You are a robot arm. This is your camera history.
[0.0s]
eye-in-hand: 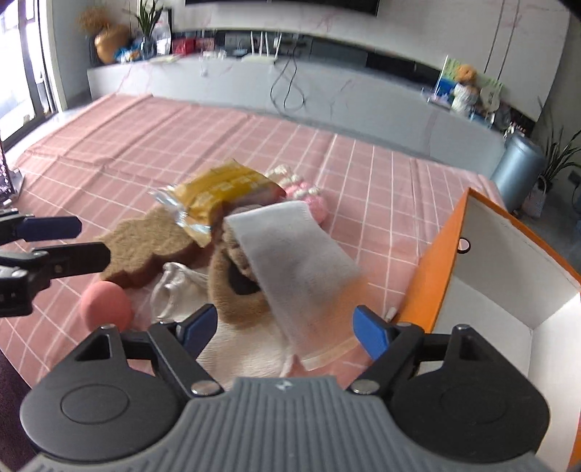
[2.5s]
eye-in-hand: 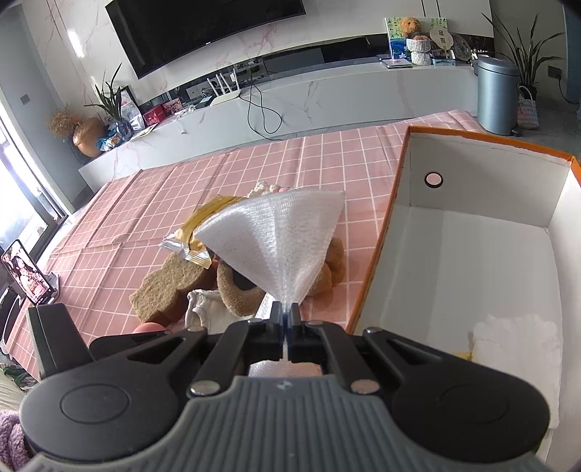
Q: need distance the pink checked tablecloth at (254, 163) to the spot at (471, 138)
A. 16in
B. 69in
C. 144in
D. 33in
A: A
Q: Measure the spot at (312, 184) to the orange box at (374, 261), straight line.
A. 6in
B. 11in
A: B
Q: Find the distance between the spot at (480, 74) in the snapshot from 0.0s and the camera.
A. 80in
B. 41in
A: B
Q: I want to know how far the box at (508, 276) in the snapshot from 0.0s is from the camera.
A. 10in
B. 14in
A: A
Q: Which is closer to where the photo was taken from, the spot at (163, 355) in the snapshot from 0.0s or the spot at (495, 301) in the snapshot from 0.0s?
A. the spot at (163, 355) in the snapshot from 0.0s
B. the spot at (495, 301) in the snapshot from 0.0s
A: A
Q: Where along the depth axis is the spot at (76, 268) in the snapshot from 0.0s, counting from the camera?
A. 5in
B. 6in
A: A
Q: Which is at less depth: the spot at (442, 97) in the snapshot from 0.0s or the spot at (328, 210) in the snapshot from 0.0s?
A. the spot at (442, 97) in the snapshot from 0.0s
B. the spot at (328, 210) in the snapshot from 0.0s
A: B
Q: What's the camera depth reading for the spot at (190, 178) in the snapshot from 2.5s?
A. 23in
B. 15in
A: A
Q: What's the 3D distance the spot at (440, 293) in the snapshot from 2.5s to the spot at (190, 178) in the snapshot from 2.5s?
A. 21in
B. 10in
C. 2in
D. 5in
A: A
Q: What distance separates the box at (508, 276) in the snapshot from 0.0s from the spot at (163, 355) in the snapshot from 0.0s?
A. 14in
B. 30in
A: A
